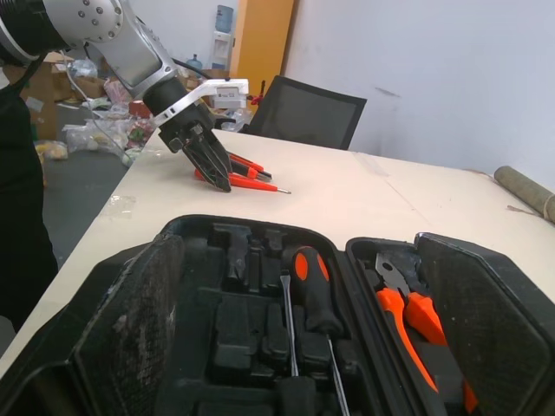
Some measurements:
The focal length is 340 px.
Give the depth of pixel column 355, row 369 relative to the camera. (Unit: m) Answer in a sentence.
Looking through the camera, pixel column 355, row 369 is about 0.194 m away.
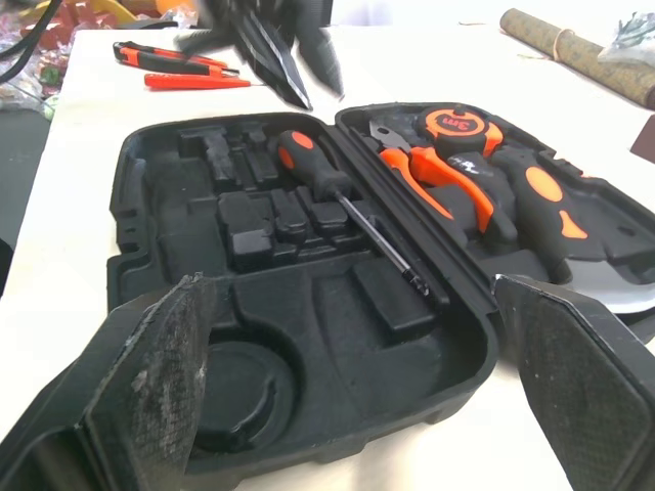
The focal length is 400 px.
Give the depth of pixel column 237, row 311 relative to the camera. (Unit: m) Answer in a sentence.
Looking through the camera, pixel column 237, row 311 is about 0.175 m away.
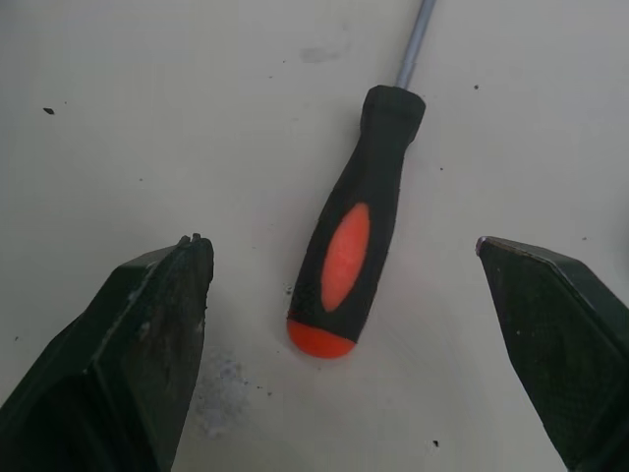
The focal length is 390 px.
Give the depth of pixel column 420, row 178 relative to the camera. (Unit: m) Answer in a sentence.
Looking through the camera, pixel column 420, row 178 is about 0.140 m away.
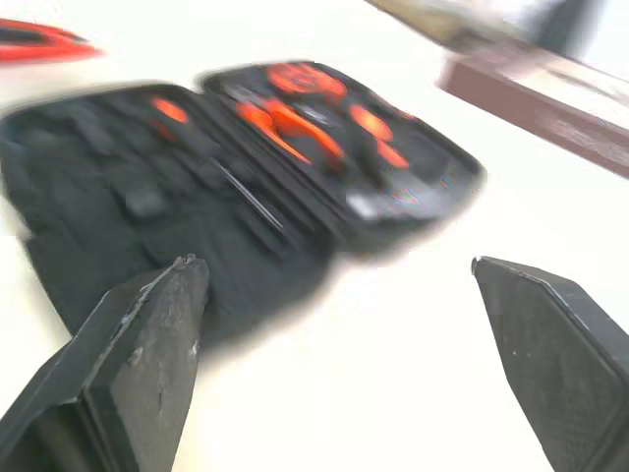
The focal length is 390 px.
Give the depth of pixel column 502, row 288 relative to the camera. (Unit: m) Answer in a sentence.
Looking through the camera, pixel column 502, row 288 is about 0.087 m away.
